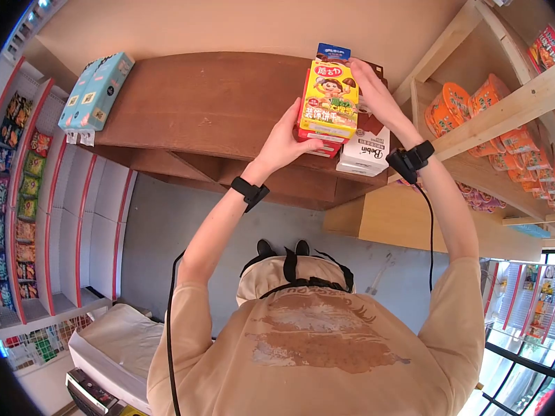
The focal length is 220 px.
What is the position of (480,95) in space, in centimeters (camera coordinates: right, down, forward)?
(43.2, -24.0, 24.7)

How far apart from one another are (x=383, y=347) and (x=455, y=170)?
0.50 metres

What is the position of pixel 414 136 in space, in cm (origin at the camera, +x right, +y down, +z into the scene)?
(21.7, -11.4, 27.5)

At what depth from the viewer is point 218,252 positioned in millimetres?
372

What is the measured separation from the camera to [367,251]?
1435 mm

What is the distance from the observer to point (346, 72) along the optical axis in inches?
12.01

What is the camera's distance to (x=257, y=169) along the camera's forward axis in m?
0.39

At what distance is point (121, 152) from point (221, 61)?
885 millimetres

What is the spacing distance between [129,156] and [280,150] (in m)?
1.07

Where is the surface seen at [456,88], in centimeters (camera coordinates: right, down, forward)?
(41.8, -28.1, 31.0)

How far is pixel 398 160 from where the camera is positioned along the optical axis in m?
0.33

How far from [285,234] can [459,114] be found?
1.24 m

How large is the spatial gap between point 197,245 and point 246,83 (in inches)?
17.36

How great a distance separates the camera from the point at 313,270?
0.50 m

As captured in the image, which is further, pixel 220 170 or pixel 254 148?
pixel 220 170

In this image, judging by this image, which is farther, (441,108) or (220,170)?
(220,170)

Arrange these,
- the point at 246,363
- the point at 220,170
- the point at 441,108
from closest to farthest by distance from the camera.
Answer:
the point at 246,363 → the point at 441,108 → the point at 220,170

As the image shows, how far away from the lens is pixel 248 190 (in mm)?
380

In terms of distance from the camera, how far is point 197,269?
1.126 feet

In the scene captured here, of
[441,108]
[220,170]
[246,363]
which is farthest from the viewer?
[220,170]

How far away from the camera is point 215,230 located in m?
0.36

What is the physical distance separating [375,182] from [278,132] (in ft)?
0.90
